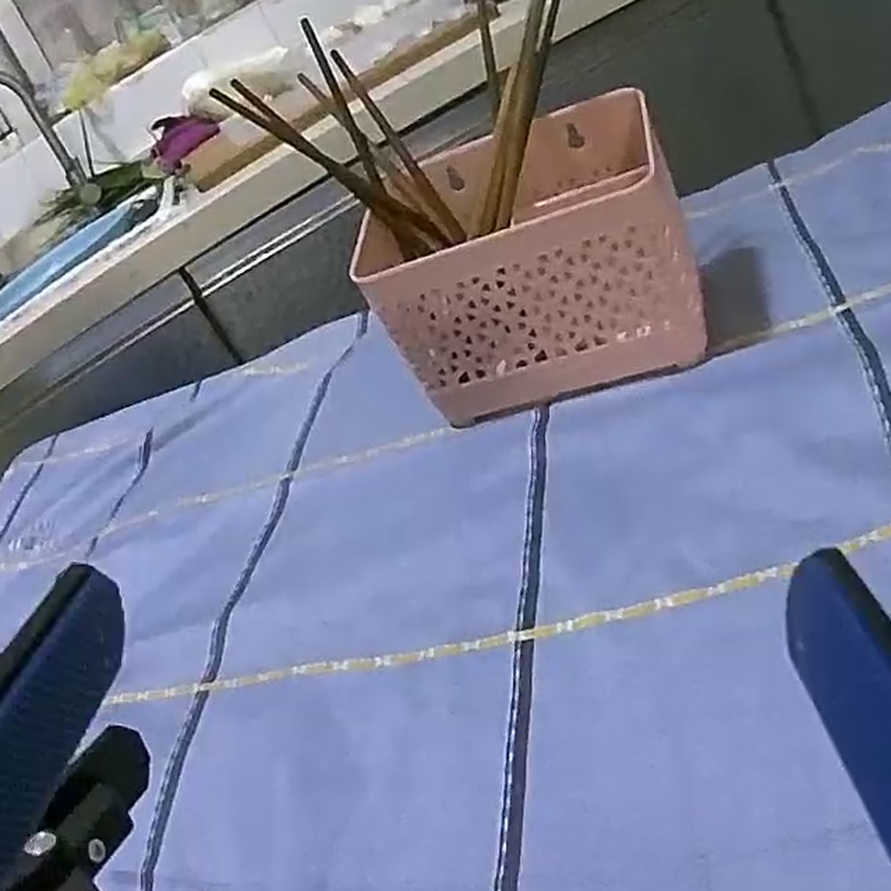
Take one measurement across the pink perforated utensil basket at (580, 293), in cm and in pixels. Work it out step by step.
Actual size ~ 16.3 cm
Edges: (378, 320), (682, 217)
Apparent size = sqrt((682 - 378)**2 + (320 - 217)**2) = 321 px
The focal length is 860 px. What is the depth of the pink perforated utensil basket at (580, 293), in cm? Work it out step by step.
Distance = focal length * actual size / apparent size = 860 * 16.3 / 321 = 43.7 cm
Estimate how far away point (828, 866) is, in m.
0.20
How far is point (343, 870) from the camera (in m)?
0.27
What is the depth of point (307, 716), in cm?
34.3
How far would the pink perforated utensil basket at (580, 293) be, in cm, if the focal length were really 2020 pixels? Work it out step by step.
Distance = focal length * actual size / apparent size = 2020 * 16.3 / 321 = 102.6 cm
